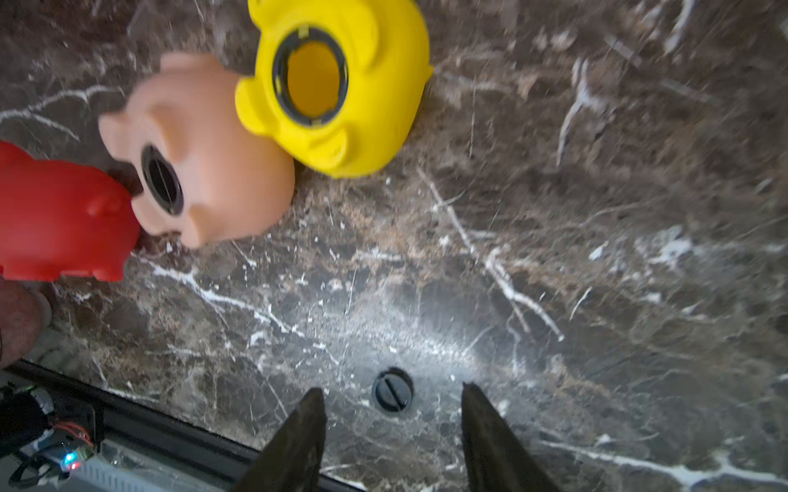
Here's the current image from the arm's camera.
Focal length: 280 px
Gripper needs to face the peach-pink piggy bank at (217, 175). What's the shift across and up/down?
0.109 m to the left, then 0.048 m up

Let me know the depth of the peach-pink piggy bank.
0.169 m

